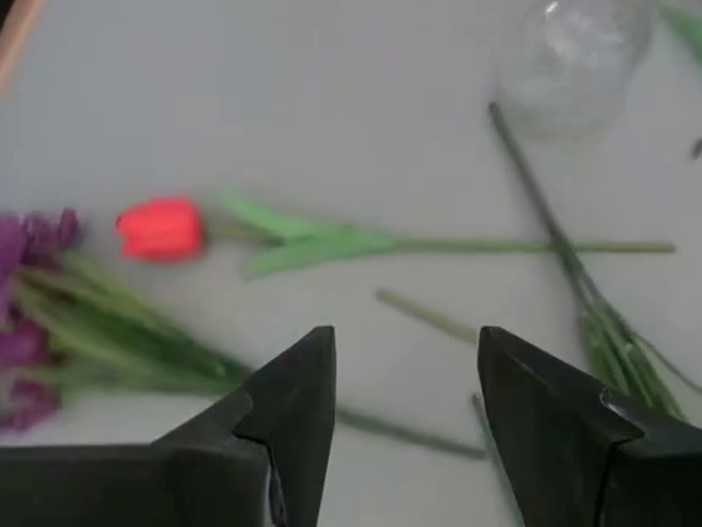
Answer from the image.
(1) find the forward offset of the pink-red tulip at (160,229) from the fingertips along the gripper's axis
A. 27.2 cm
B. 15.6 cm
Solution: B.
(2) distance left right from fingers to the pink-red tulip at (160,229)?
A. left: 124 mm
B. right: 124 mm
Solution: A.
